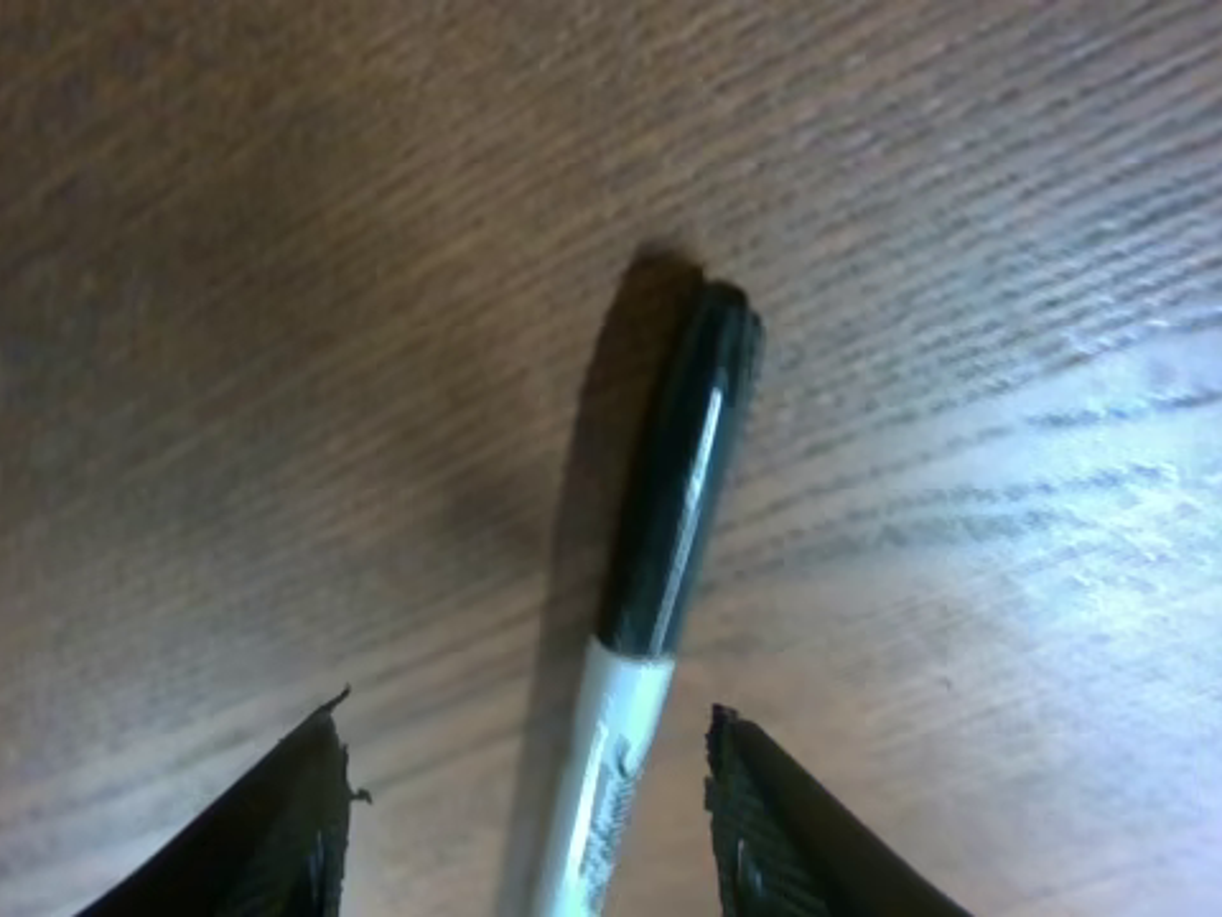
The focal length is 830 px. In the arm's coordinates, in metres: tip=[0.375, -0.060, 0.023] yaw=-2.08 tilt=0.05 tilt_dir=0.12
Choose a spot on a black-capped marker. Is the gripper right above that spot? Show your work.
Black-capped marker: pixel (673, 485)
Where the gripper would land: (539, 599)
Gap right in the picture ≈ 0.019 m
Gap up in the picture ≈ 0.022 m
Picture right, in the arm's axes = (cos(yaw), sin(yaw)) = (cos(-2.08), sin(-2.08)) = (-0.487, -0.873)
Picture up, in the arm's axes = (-sin(yaw), cos(yaw)) = (0.873, -0.487)
Move = gap right × picture right + gap up × picture up = 0.019 × (-0.487, -0.873) + 0.022 × (0.873, -0.487) = (0.010, -0.027) m
Goal = tip + move = (0.375, -0.060) + (0.010, -0.027) = (0.385, -0.087) m
Distance to move = √(0.010² + (-0.027)²) = 0.029 m
Lined up (within 0.02 m)? 0.029 ≥ 0.02, so no
